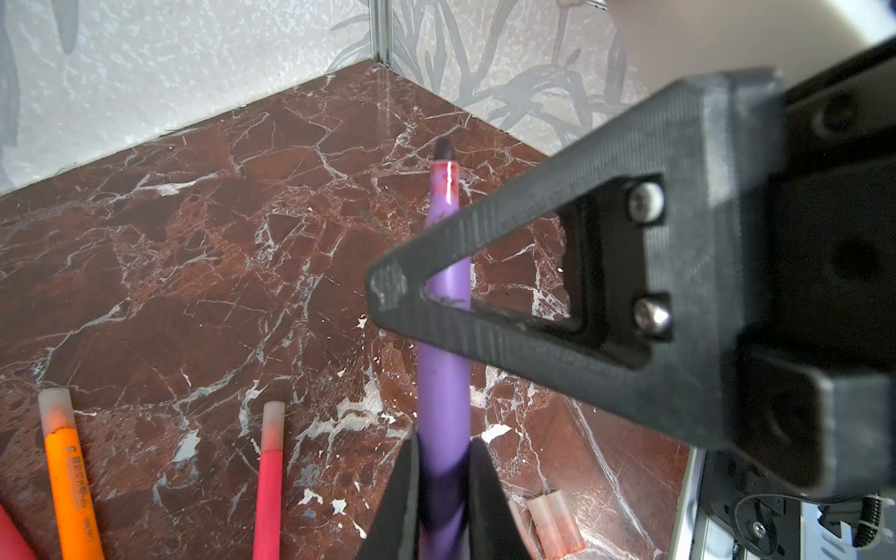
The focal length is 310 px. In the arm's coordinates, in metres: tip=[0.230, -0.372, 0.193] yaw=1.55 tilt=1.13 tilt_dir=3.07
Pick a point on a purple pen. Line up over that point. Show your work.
Purple pen: pixel (443, 370)
Going straight down, the gripper lands at: (444, 460)
Offset right in the picture ≈ -0.003 m
Offset up in the picture ≈ 0.016 m
Picture right, in the arm's axes = (cos(yaw), sin(yaw)) = (cos(1.55), sin(1.55)) = (0.021, 1.000)
Picture up, in the arm's axes = (-sin(yaw), cos(yaw)) = (-1.000, 0.021)
Move = offset right × picture right + offset up × picture up = -0.003 × (0.021, 1.000) + 0.016 × (-1.000, 0.021) = (-0.016, -0.003) m
Goal = tip + move = (0.230, -0.372) + (-0.016, -0.003) = (0.214, -0.375) m
Length of the move = √((-0.016)² + (-0.003)²) = 0.016 m
Lined up before the move (within 0.02 m)? 0.016 < 0.02, so yes
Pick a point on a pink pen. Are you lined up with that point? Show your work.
Pink pen: pixel (262, 510)
Going straight down, the gripper lands at: (444, 460)
Offset right in the picture ≈ -0.105 m
Offset up in the picture ≈ 0.000 m
Picture right, in the arm's axes = (cos(yaw), sin(yaw)) = (cos(1.55), sin(1.55)) = (0.021, 1.000)
Picture up, in the arm's axes = (-sin(yaw), cos(yaw)) = (-1.000, 0.021)
Move = offset right × picture right + offset up × picture up = -0.105 × (0.021, 1.000) + 0.000 × (-1.000, 0.021) = (-0.002, -0.105) m
Goal = tip + move = (0.230, -0.372) + (-0.002, -0.105) = (0.228, -0.477) m
Length of the move = √((-0.002)² + (-0.105)²) = 0.105 m
Lined up (within 0.02 m)? 0.105 ≥ 0.02, so no
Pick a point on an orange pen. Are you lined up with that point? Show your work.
Orange pen: pixel (76, 518)
Going straight down, the gripper lands at: (444, 460)
Offset right in the picture ≈ -0.216 m
Offset up in the picture ≈ -0.004 m
Picture right, in the arm's axes = (cos(yaw), sin(yaw)) = (cos(1.55), sin(1.55)) = (0.021, 1.000)
Picture up, in the arm's axes = (-sin(yaw), cos(yaw)) = (-1.000, 0.021)
Move = offset right × picture right + offset up × picture up = -0.216 × (0.021, 1.000) + (-0.004) × (-1.000, 0.021) = (-0.001, -0.216) m
Goal = tip + move = (0.230, -0.372) + (-0.001, -0.216) = (0.229, -0.588) m
Length of the move = √((-0.001)² + (-0.216)²) = 0.216 m
Lined up (within 0.02 m)? 0.216 ≥ 0.02, so no
